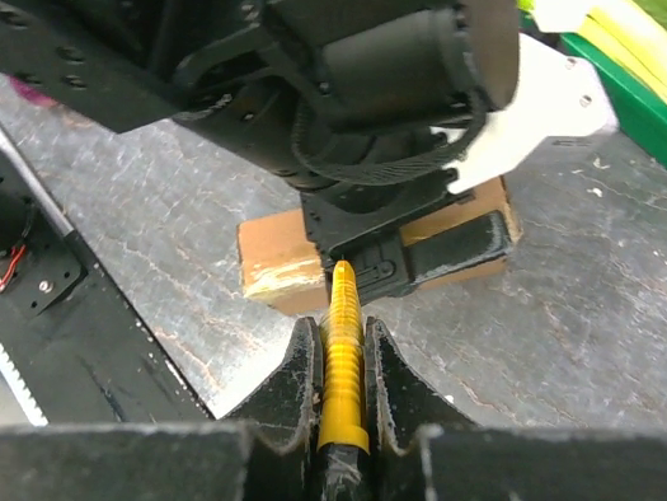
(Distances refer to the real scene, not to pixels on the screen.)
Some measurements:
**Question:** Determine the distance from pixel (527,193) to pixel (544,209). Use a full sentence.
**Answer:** Pixel (527,193) and pixel (544,209) are 18 mm apart.

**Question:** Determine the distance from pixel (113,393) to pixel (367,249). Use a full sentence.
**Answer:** Pixel (113,393) and pixel (367,249) are 294 mm apart.

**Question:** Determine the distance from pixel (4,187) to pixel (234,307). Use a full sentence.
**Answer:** Pixel (4,187) and pixel (234,307) are 281 mm apart.

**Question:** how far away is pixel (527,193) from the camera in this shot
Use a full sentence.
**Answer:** The scene depth at pixel (527,193) is 401 mm.

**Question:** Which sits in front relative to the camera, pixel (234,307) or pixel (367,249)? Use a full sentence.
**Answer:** Measured from the camera, the closer of pixel (234,307) and pixel (367,249) is pixel (367,249).

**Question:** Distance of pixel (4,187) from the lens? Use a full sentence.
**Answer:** In camera coordinates, pixel (4,187) has a depth of 511 mm.

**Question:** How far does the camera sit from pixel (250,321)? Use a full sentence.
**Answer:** Pixel (250,321) lies at roughly 423 mm from the camera.

